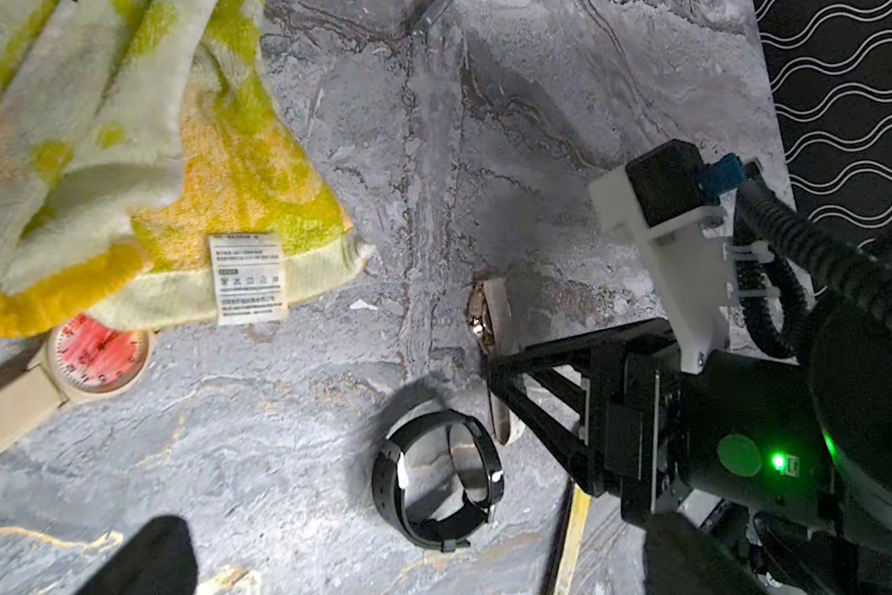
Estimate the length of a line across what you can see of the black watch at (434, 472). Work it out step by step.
Actual span ≈ 6.3 cm
Opposite edges: (390, 435), (489, 519)
Apparent span = √((489 - 390)² + (519 - 435)²) = 130 px
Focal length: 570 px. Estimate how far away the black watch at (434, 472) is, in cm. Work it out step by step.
Distance = focal length · actual span / apparent span = 570 · 6.3 / 130 = 27.6 cm
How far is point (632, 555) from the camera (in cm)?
38.7
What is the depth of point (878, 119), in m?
0.633
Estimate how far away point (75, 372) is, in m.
0.188
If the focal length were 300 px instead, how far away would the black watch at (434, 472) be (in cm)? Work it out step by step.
Distance = focal length · actual span / apparent span = 300 · 6.3 / 130 = 14.5 cm
